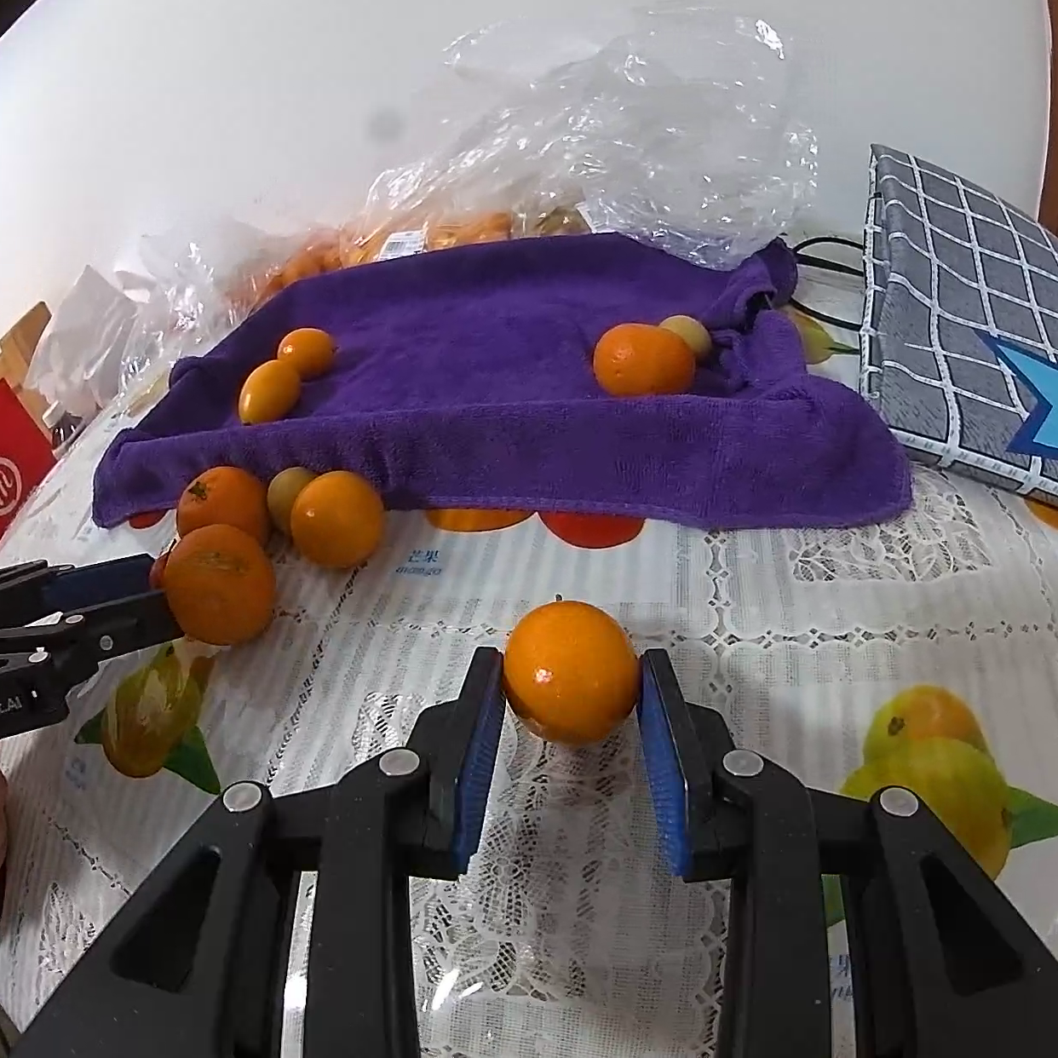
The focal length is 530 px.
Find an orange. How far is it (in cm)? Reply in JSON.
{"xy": [570, 684], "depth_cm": 10.1}
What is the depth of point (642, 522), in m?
0.175
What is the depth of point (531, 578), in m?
0.165
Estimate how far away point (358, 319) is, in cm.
33.2
